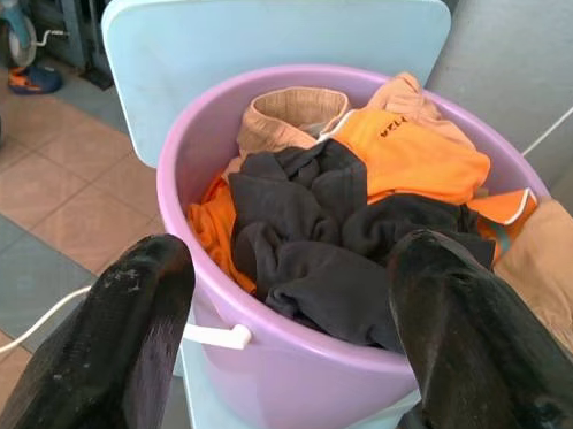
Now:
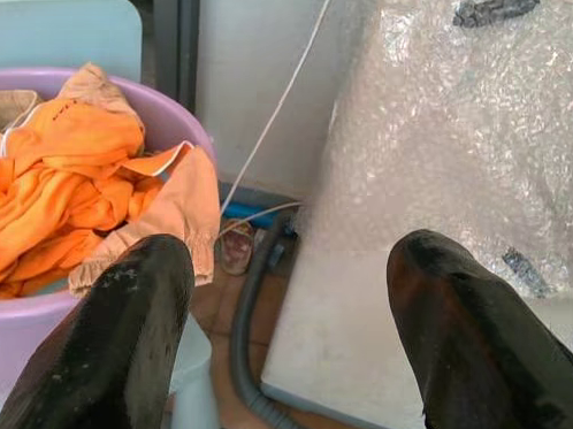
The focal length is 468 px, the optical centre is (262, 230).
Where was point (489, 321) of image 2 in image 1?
on the gripper
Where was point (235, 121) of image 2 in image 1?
hidden
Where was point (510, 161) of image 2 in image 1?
out of view
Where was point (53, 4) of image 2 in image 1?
[376, 1]
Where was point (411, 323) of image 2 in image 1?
on the gripper
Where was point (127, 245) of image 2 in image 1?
hidden
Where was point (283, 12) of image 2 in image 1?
[558, 26]
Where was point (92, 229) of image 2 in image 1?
hidden
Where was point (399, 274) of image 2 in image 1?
on the gripper
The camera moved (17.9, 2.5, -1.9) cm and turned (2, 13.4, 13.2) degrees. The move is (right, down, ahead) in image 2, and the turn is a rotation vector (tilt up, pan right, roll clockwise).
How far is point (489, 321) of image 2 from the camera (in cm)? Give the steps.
Same point in image 1: it moves with the camera, so can't triangulate
Depth by eye: about 6.6 cm
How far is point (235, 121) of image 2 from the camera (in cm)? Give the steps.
Same point in image 1: hidden, so can't triangulate
Depth by eye: about 106.6 cm
